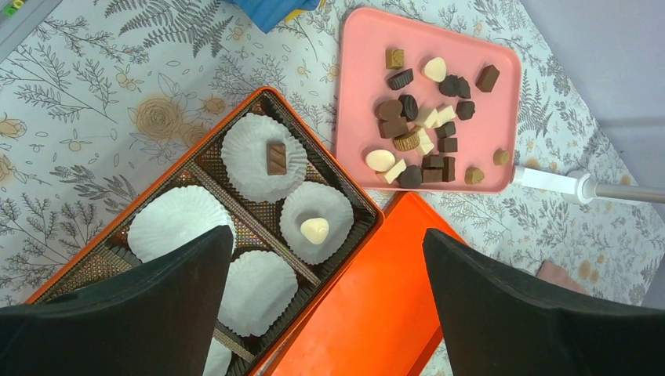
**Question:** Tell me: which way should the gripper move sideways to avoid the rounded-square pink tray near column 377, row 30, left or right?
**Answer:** left

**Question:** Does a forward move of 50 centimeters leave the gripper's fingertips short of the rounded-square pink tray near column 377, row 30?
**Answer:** nope

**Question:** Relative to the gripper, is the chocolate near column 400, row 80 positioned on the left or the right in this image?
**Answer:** right

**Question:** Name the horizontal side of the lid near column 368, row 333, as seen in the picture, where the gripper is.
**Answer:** left

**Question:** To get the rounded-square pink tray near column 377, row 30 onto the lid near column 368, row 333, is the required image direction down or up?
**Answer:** down

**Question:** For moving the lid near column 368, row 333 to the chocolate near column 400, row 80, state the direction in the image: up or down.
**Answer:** up

